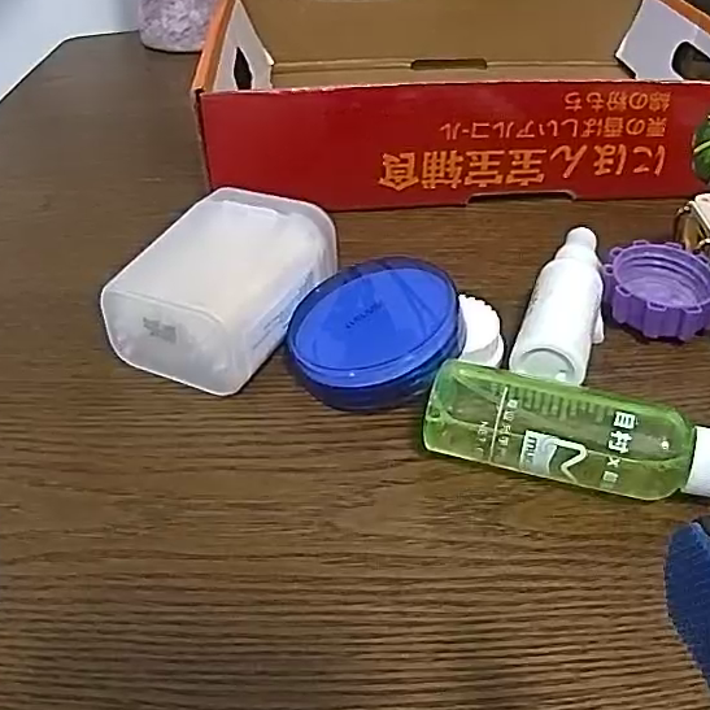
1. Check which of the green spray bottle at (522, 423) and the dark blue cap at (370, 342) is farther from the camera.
The dark blue cap is further away.
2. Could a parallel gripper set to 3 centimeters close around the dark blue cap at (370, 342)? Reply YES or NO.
NO
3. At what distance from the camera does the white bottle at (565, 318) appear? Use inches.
The white bottle at (565, 318) sits about 11 inches away.
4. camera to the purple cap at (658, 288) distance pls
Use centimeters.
Roughly 32 centimeters from the viewpoint.
